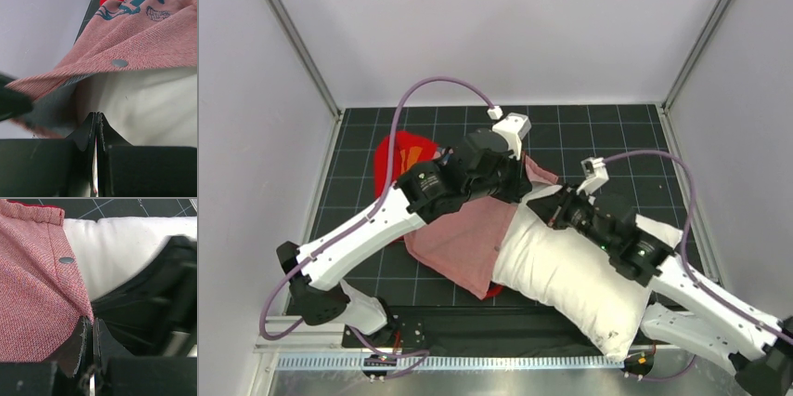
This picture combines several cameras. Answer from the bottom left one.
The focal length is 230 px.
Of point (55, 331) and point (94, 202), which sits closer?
point (55, 331)

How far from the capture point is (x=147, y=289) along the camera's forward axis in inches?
7.15

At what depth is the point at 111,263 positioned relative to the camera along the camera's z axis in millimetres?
263

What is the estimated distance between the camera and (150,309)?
18.2 cm

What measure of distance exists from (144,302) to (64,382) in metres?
0.145

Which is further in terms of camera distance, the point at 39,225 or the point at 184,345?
the point at 39,225

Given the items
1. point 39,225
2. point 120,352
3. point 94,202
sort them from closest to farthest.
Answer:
point 120,352 < point 39,225 < point 94,202

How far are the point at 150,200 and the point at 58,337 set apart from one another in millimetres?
493

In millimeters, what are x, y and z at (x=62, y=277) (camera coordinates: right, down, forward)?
(-28, -15, 182)

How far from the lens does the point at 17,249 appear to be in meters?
0.210

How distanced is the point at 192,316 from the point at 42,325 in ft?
0.363

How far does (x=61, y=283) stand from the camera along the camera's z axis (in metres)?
0.180

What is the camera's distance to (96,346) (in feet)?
0.313

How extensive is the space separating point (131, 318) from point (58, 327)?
0.195 feet

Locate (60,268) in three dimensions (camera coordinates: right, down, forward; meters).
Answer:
(-0.031, -0.024, 0.188)

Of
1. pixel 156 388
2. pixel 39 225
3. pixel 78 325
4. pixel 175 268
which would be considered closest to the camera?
pixel 156 388

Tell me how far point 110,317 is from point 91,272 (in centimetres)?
8.4

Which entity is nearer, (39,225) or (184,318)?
(184,318)

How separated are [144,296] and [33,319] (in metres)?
0.087

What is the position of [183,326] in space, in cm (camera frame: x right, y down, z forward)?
(6.4, 2.2, 17.6)

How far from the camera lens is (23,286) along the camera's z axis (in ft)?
0.607

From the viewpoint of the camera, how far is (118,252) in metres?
0.265

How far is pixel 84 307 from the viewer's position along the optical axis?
16.6 centimetres
